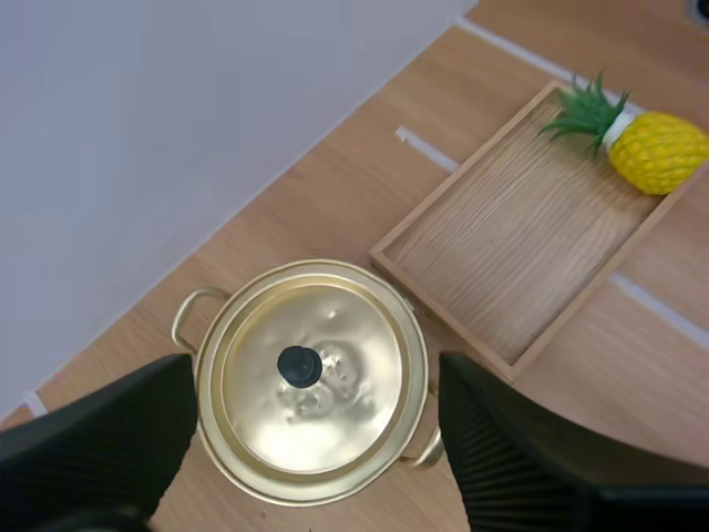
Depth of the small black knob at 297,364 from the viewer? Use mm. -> 279 mm.
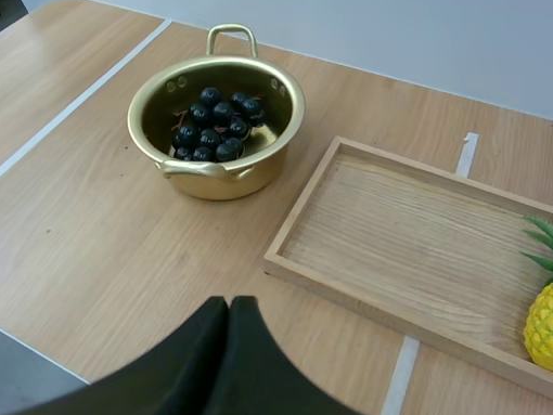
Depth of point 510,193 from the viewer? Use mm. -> 380 mm.
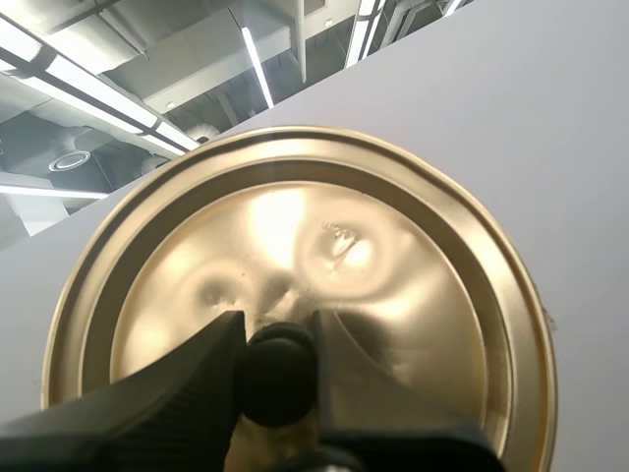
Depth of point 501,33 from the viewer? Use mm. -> 364 mm.
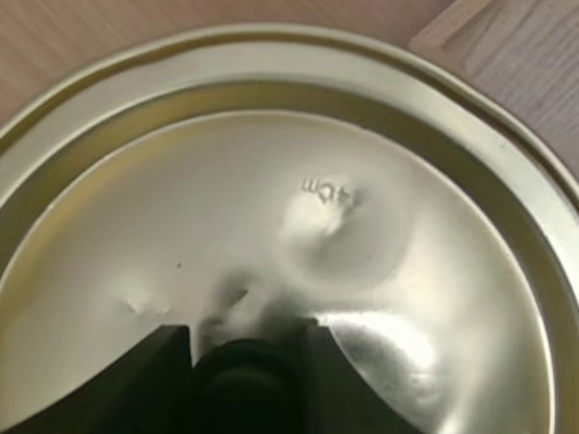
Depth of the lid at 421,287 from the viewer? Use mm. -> 139 mm.
